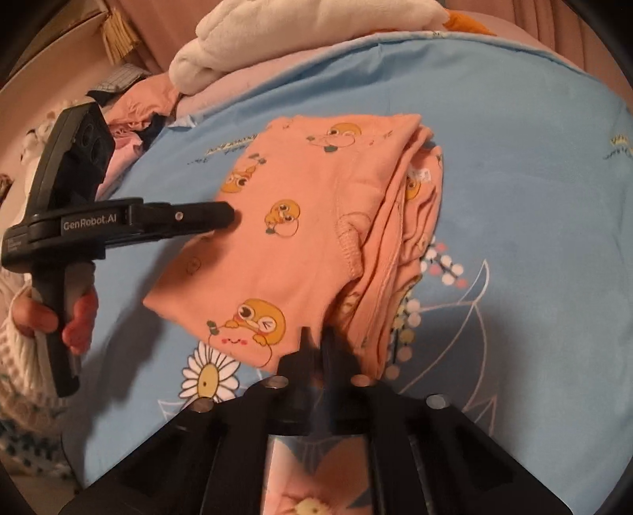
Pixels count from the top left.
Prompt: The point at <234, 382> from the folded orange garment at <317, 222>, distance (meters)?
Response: 0.111m

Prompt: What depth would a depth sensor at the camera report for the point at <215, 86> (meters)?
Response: 0.377m

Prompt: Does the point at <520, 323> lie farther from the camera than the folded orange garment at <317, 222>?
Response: No

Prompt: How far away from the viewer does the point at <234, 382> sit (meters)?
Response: 0.133m

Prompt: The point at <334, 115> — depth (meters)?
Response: 0.256m

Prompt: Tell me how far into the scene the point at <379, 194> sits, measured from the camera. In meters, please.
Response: 0.132m

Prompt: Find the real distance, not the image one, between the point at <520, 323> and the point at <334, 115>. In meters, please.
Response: 0.288m

